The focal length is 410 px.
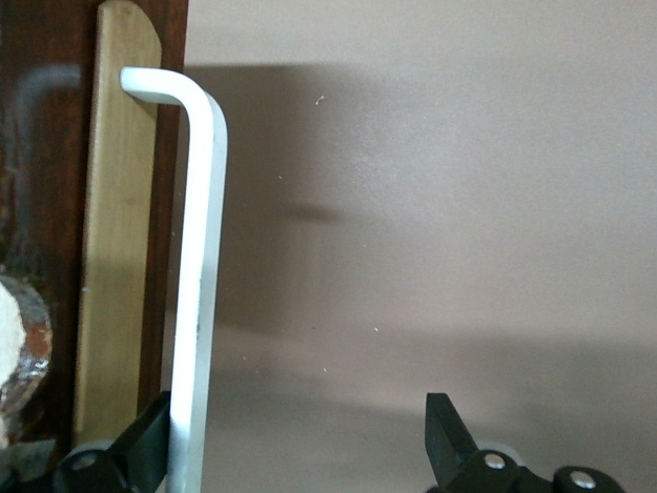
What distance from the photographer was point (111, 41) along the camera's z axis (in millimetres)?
132

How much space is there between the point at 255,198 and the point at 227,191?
0.021 m

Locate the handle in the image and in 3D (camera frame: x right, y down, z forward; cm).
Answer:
[194,279], at (-4.1, 1.0, 12.6)

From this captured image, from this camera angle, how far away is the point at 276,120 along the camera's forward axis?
26.9 cm

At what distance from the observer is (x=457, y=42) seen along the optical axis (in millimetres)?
242

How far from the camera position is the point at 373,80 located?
10.00 inches

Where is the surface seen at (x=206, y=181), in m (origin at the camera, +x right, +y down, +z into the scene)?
(-0.037, -0.020, 0.125)

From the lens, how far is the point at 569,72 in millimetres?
230

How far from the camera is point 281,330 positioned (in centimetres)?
27.3

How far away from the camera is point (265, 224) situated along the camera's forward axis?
0.273 m

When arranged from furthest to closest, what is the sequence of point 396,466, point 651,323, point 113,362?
point 396,466 > point 651,323 > point 113,362

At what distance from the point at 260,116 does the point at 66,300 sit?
0.181 m

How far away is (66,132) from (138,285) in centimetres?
5.5

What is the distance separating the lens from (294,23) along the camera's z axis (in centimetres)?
26.4

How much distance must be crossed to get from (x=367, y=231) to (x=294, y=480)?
0.177 metres

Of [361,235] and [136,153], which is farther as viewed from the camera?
[361,235]

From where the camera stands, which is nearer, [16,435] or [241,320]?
[16,435]

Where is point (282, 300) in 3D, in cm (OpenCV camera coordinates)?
(-3.1, 3.6, 27.2)
